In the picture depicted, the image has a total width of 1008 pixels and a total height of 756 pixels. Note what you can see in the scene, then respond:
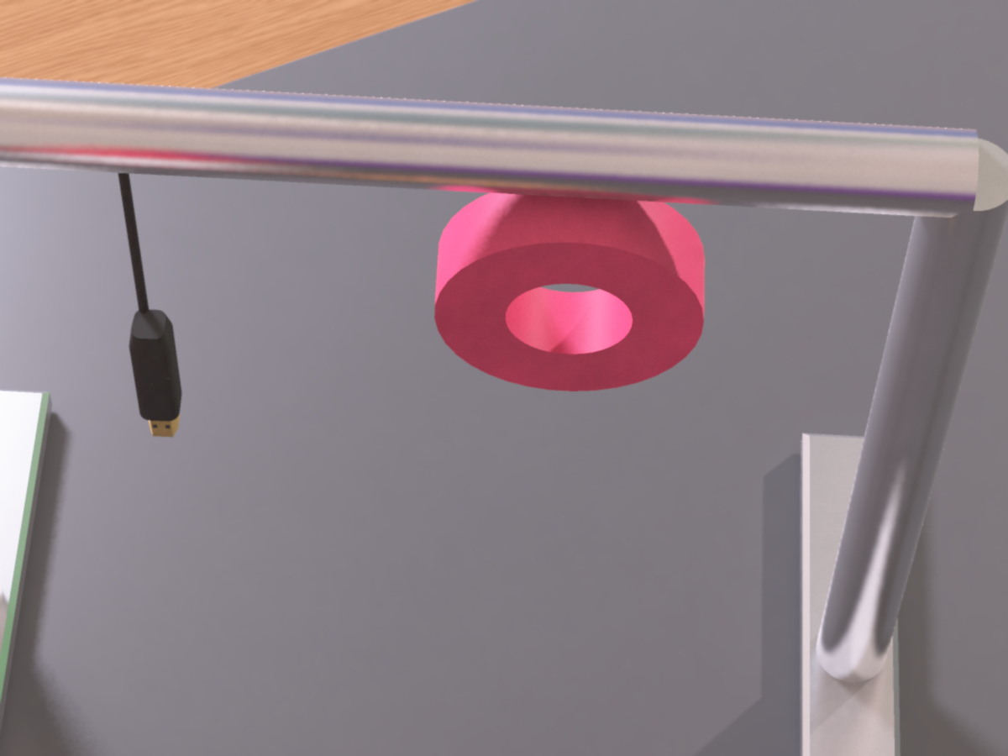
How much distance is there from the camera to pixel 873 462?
0.832 metres

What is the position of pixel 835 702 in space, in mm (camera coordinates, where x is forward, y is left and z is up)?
(933, -103, -101)

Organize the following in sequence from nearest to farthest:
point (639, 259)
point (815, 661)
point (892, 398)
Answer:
point (639, 259) → point (892, 398) → point (815, 661)

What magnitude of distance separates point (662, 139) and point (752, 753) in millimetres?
280

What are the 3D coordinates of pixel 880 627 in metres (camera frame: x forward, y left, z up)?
(0.907, -0.114, -0.075)

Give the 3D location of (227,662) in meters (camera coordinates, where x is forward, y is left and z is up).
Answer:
(0.950, 0.087, -0.090)

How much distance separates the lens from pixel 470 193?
1048mm

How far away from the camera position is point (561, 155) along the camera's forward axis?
0.720 m

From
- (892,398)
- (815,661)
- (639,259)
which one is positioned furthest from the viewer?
(815,661)

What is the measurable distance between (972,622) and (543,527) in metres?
0.141

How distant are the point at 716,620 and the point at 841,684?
48mm

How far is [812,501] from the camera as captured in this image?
971mm

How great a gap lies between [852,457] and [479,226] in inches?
10.75

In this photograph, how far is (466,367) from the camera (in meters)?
1.010

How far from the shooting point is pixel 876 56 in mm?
1084

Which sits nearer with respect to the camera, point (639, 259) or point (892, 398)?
point (639, 259)

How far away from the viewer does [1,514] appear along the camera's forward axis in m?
0.963

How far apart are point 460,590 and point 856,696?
0.131 metres

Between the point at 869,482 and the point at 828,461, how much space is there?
0.138m

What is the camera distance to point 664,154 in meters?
0.719

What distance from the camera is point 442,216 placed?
1.043 meters
